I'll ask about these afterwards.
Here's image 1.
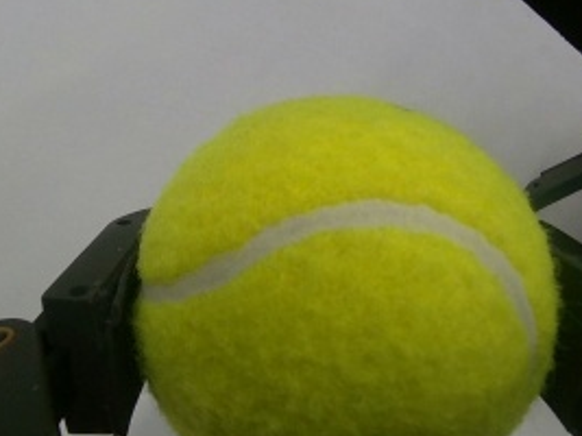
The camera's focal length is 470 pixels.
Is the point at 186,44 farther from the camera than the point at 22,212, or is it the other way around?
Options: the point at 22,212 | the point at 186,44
the point at 186,44
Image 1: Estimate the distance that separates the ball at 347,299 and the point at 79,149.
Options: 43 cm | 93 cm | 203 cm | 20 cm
20 cm
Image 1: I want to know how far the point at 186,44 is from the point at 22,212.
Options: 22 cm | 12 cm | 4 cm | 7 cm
12 cm
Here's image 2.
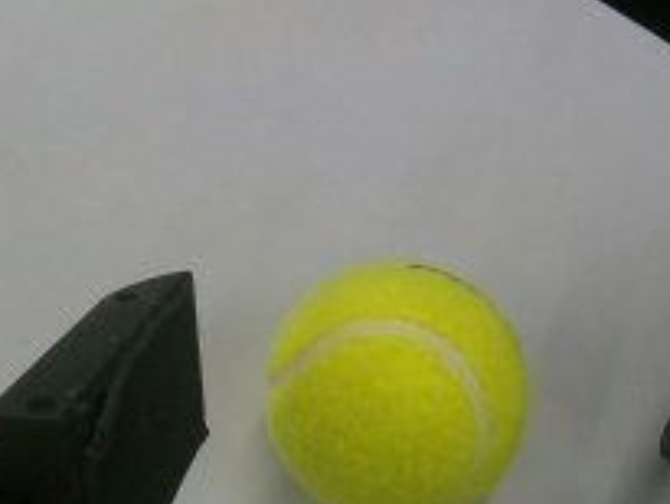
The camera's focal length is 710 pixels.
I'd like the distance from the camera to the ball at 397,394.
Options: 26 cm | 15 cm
15 cm
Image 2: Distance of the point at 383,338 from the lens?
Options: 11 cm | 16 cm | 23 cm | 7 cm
16 cm
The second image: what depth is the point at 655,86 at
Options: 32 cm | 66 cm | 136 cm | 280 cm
32 cm
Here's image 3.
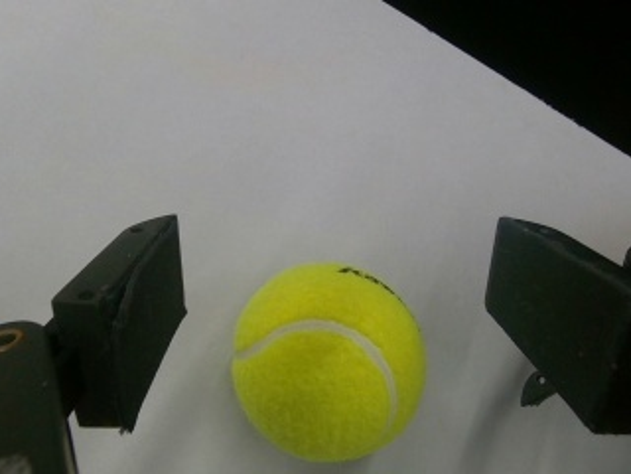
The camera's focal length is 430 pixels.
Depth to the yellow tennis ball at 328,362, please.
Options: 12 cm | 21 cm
12 cm
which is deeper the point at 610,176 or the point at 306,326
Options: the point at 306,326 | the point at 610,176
the point at 610,176
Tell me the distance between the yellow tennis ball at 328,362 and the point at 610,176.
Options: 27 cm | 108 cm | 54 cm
27 cm
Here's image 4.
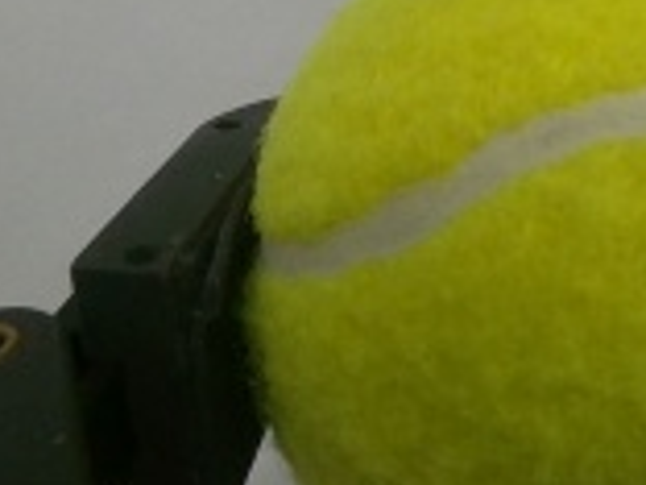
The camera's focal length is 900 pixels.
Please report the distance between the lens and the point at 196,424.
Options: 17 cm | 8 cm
8 cm
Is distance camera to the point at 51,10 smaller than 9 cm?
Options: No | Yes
No
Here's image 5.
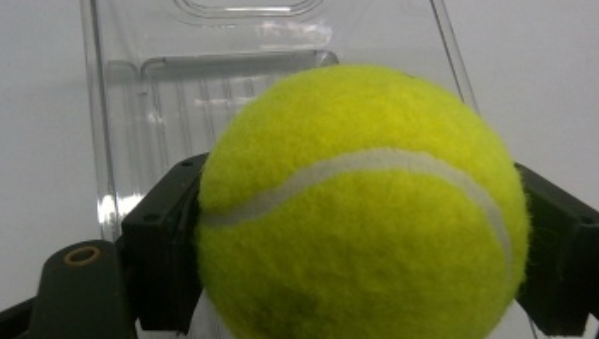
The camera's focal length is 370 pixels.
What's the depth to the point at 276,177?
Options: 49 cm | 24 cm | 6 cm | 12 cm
6 cm
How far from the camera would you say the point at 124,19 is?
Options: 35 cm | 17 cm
17 cm
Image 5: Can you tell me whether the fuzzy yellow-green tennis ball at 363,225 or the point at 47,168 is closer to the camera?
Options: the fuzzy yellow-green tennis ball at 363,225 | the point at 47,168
the fuzzy yellow-green tennis ball at 363,225
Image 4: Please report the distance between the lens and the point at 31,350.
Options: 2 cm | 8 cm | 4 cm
8 cm
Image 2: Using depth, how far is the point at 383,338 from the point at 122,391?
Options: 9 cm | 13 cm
9 cm
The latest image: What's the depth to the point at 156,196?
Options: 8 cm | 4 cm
8 cm
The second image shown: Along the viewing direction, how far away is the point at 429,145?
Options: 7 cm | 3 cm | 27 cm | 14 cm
27 cm
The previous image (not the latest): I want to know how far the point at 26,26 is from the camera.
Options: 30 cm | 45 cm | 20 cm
20 cm
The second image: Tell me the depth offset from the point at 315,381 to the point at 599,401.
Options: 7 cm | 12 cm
7 cm
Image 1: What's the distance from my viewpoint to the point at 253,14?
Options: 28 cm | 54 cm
28 cm
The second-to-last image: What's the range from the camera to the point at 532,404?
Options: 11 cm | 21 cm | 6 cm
6 cm
